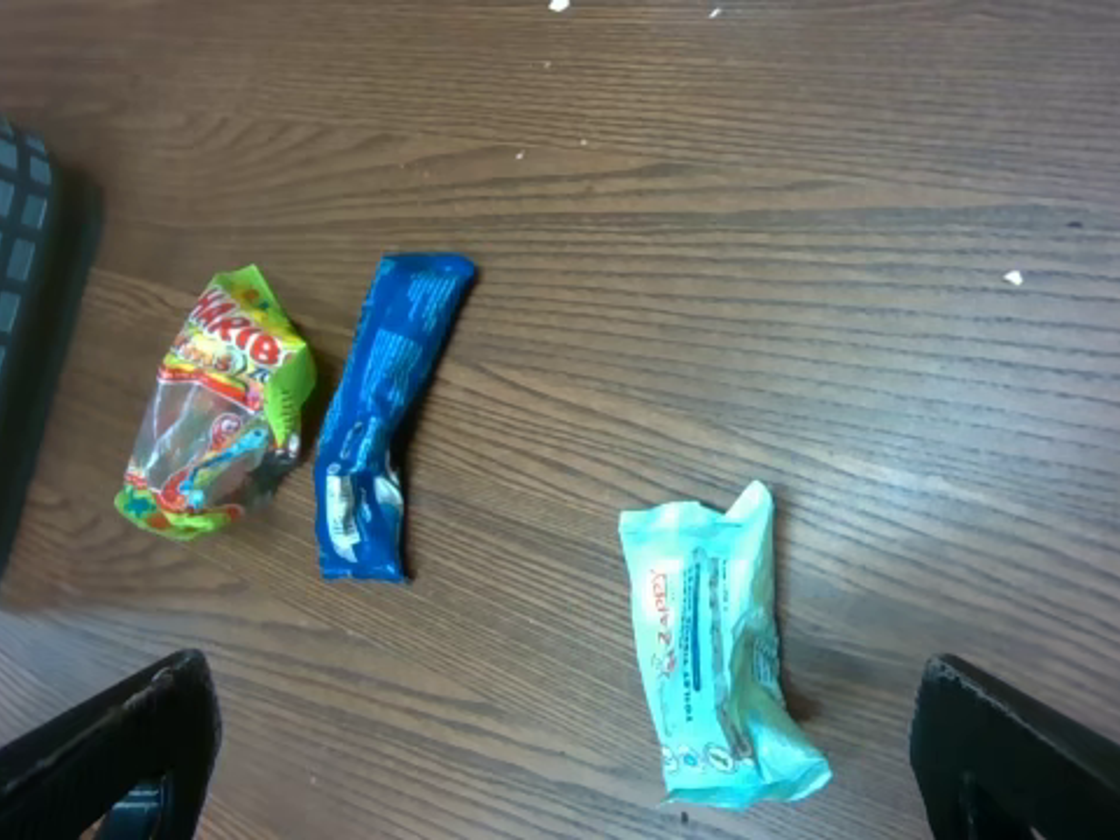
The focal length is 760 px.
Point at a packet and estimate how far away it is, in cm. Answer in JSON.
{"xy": [740, 759], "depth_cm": 28.0}
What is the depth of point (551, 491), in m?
0.379
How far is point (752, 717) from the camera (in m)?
0.285
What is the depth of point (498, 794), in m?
0.369
